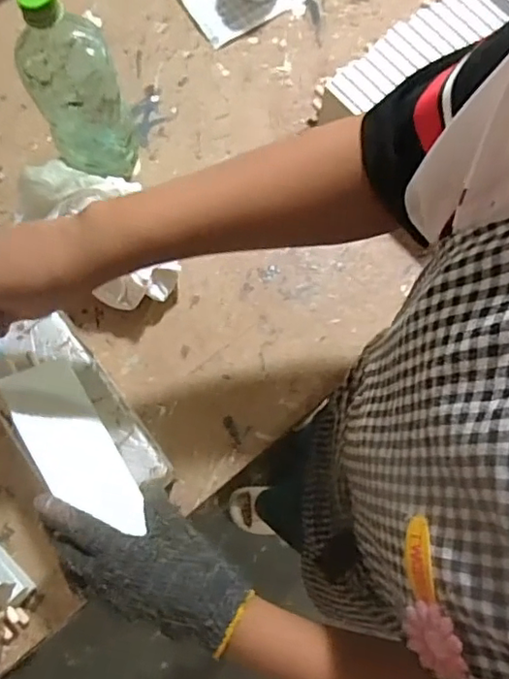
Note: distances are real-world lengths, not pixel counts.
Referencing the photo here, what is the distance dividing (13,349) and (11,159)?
0.831 ft

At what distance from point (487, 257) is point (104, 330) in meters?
0.425

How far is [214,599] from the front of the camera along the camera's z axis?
1.274 feet

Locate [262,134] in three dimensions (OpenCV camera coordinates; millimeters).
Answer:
(8, -223, 664)

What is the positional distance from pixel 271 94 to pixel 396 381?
47.8cm

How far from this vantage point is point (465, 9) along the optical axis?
0.640 metres

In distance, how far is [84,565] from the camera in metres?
0.406

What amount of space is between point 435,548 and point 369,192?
0.241m

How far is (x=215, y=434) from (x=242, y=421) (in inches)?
1.18

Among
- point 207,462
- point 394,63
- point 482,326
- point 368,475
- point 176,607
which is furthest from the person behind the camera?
point 394,63

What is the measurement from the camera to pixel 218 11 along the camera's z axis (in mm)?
706

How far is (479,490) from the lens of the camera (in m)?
0.233

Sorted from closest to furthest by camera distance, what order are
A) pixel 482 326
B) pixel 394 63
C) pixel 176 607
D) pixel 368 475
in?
pixel 482 326
pixel 368 475
pixel 176 607
pixel 394 63

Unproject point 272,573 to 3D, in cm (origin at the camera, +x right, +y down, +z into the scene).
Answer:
(4.2, 54.0, 122.6)

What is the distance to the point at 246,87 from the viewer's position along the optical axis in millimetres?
690

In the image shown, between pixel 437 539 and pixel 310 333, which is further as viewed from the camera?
pixel 310 333

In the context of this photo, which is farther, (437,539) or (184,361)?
(184,361)

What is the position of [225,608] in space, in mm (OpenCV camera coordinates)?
(-21, 197, 387)

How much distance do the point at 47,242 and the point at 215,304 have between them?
0.240m

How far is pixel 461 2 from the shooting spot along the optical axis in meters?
0.643

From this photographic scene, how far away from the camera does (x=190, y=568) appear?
1.302 ft

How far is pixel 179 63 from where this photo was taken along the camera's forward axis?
69.2 centimetres
